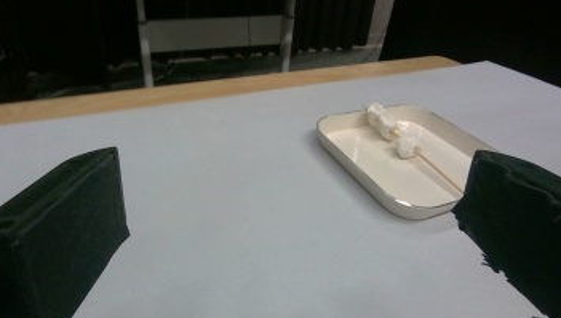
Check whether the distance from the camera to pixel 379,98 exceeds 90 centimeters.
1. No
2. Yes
1.
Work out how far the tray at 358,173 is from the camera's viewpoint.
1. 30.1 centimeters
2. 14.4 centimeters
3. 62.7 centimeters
1.
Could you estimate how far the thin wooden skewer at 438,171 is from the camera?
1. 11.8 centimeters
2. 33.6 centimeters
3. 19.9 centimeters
2.
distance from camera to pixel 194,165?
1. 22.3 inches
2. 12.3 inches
2.
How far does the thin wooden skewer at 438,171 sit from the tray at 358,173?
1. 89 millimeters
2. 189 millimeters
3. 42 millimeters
1.
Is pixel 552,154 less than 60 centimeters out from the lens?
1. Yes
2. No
1.
